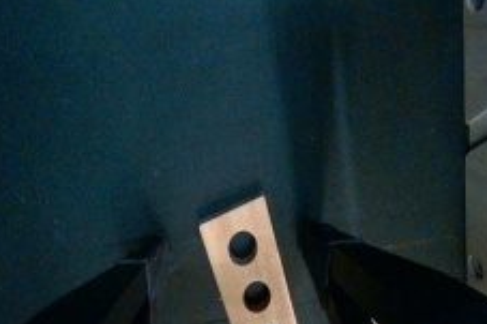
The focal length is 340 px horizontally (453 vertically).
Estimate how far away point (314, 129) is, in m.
0.131
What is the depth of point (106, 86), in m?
0.126
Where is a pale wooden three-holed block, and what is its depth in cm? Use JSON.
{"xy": [241, 245], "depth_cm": 14.6}
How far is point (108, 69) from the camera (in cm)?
12.5
